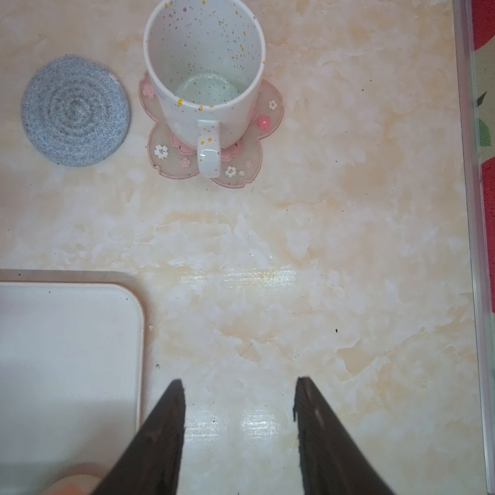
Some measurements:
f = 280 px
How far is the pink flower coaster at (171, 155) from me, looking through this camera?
0.291 m
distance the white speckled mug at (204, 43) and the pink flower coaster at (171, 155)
0.101 m
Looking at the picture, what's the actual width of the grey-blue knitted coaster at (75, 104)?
0.109 m
